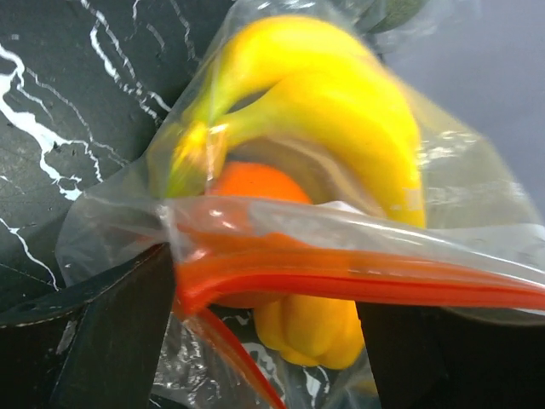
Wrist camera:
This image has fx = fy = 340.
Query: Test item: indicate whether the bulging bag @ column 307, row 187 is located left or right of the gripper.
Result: right
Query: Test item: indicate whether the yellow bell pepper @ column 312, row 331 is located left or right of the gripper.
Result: right
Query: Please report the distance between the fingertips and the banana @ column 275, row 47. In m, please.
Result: about 0.092 metres
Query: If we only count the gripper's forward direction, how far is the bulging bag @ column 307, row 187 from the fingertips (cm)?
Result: about 3.7 centimetres
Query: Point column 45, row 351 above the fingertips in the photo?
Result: no
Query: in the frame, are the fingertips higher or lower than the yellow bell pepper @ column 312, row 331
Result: higher
